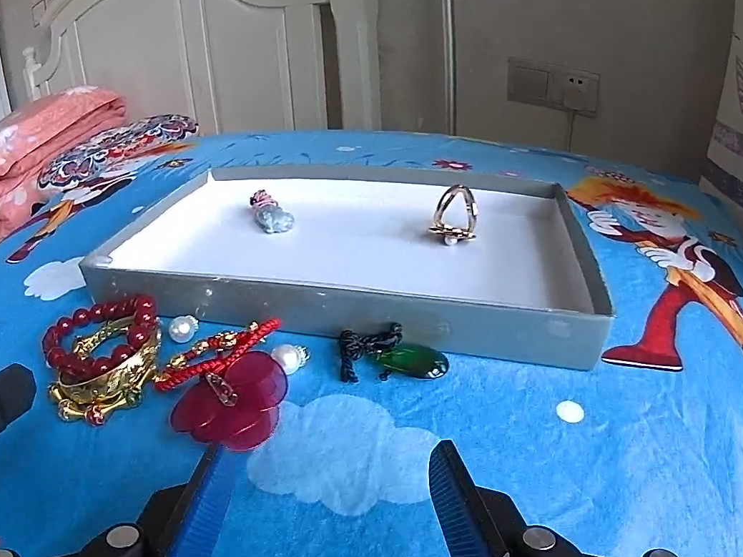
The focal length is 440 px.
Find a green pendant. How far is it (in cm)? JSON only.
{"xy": [416, 360], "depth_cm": 19.0}
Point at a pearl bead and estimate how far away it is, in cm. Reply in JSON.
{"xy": [181, 328], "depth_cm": 21.8}
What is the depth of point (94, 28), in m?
0.99
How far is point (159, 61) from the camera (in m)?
0.97
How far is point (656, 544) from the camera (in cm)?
11.4
